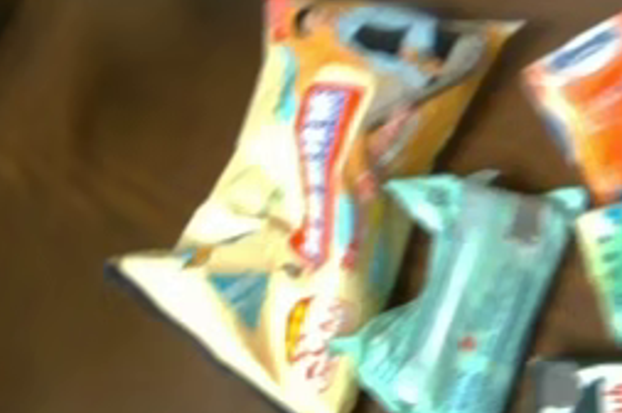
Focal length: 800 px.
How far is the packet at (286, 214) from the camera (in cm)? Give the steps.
True size ≈ 17.7 cm
Edges: (225, 365), (373, 4)
Size in pixels = √((373 - 225)² + (365 - 4)²) = 390 px
Distance from the camera = focal length × true size / size in pixels = 800 × 17.7 / 390 = 36.3 cm
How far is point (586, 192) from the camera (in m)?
0.340
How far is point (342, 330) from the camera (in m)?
0.326
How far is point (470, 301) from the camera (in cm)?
31.1
